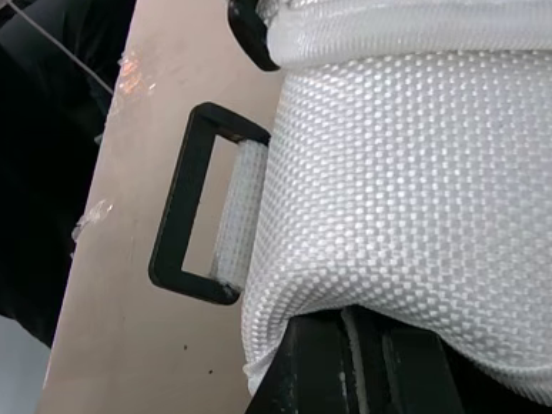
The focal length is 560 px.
Is the surface at (243, 139) less than 7.4 cm away from where the picture was taken?
No
Camera distance of the surface at (287, 363)? Roughly is fine.
6 cm
What depth does the camera see the surface at (534, 211) at? Roughly is fine.
7 cm
